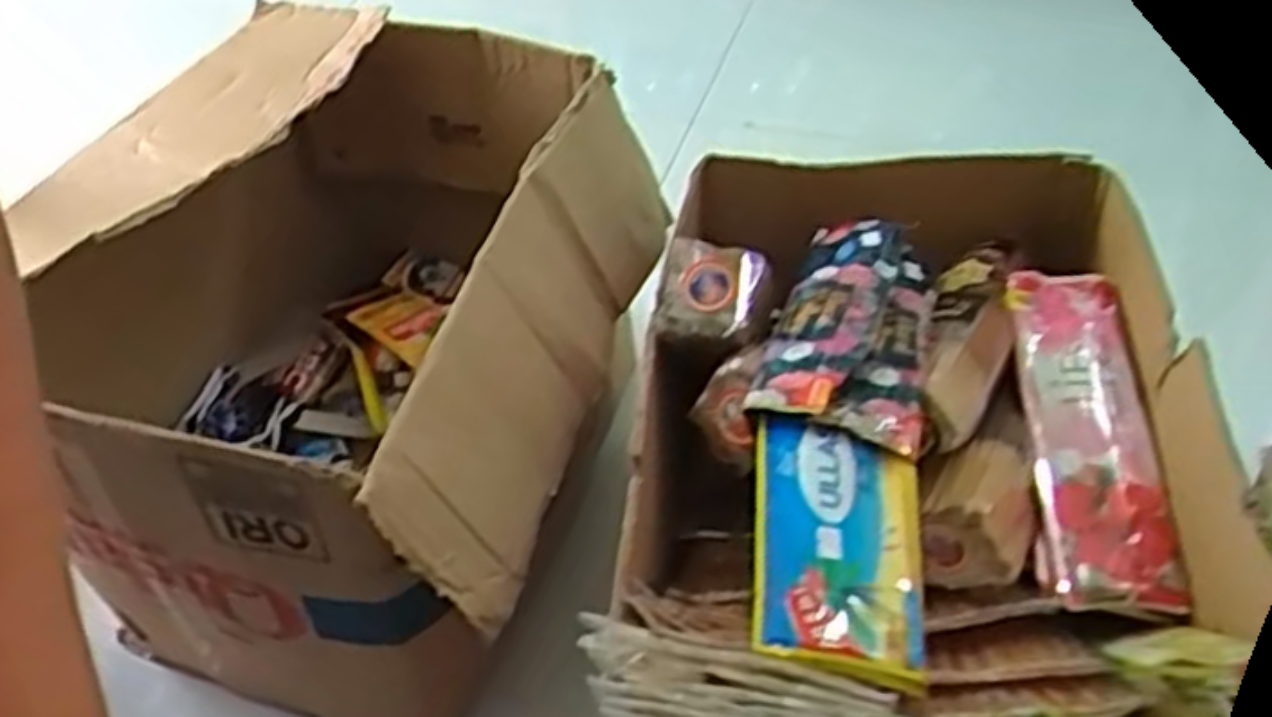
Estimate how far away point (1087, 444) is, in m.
0.760
